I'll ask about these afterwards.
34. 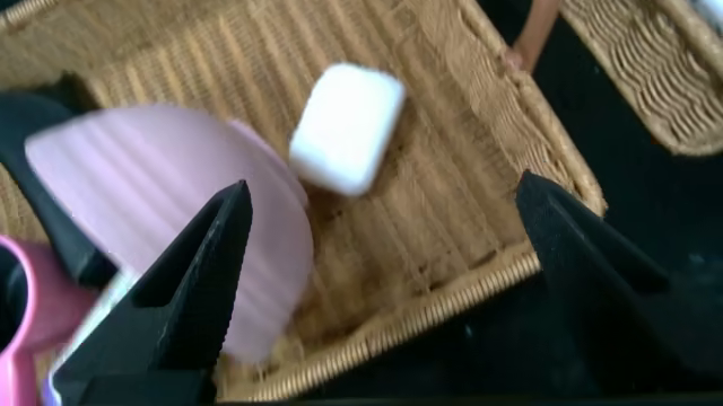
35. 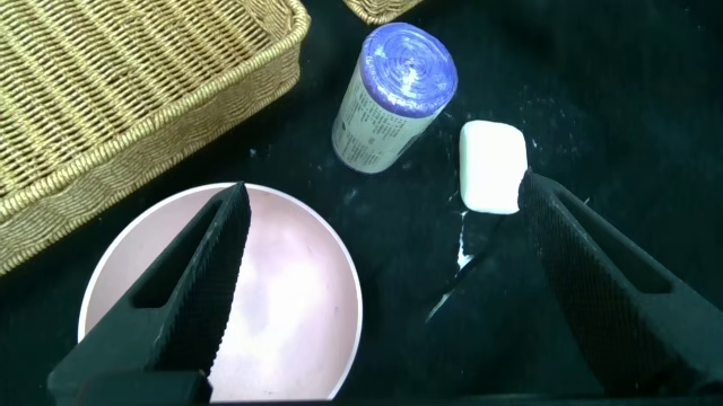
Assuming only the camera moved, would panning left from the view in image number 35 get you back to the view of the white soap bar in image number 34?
No
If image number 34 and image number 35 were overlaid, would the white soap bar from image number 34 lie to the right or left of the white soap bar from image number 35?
Left
